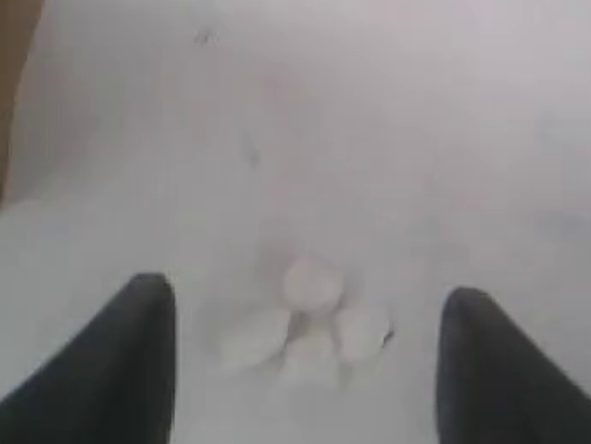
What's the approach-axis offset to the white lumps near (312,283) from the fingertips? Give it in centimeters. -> 22.2
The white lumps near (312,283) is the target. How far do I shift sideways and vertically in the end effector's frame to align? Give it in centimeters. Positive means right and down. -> (0.3, 12.6)
